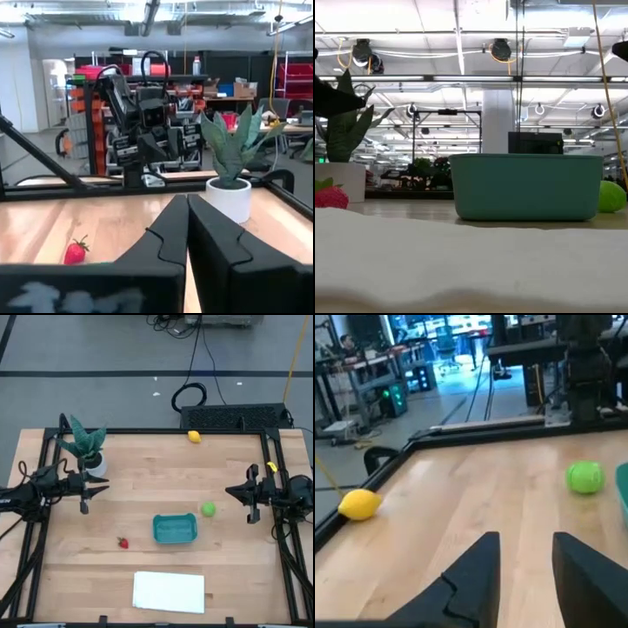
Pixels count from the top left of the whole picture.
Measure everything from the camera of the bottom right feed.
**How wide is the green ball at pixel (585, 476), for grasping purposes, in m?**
It measures about 0.05 meters.

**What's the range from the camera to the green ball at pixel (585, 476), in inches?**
It's roughly 17 inches from the lens.

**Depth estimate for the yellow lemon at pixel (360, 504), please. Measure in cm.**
About 47 centimeters.

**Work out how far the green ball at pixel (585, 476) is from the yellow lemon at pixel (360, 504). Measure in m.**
Straight line: 0.30 meters.

